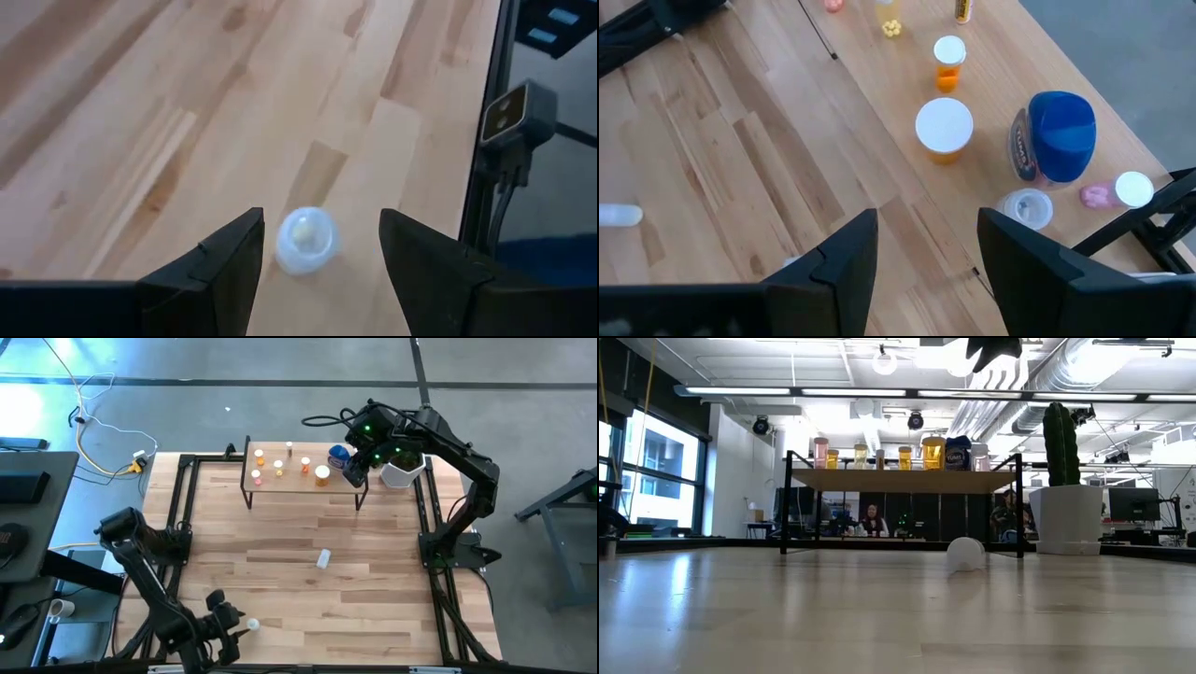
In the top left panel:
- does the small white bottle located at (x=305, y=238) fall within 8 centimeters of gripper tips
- Yes
